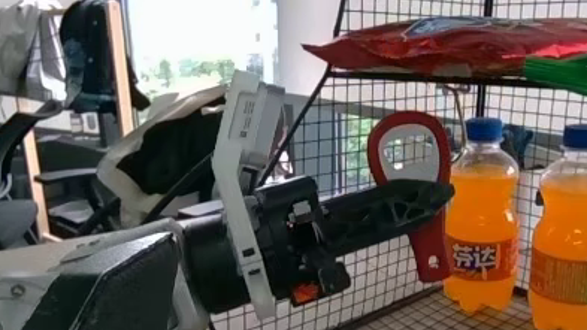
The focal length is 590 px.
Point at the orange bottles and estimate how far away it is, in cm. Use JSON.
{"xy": [481, 212], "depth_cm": 46.4}
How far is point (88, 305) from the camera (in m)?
0.070
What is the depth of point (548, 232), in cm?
42.7
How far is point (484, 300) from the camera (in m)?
0.475
